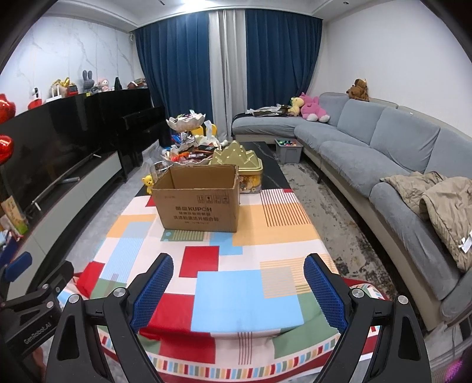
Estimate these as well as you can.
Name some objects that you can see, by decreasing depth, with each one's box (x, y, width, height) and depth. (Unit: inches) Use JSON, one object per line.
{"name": "pink plush toy", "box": [300, 93, 30, 30], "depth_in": 84.2}
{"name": "gray storage bin", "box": [275, 138, 28, 26], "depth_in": 74.3}
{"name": "brown teddy bear", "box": [346, 79, 23, 23], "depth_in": 59.4}
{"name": "pink plush toy", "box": [99, 79, 11, 13], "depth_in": 55.6}
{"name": "yellow bear figurine", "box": [142, 175, 12, 20], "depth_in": 27.7}
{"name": "gold plastic container", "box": [211, 141, 52, 53], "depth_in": 25.5}
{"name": "brown cardboard box", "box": [152, 165, 87, 67], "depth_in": 18.0}
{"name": "patchwork tablecloth", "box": [77, 189, 263, 193], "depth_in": 13.3}

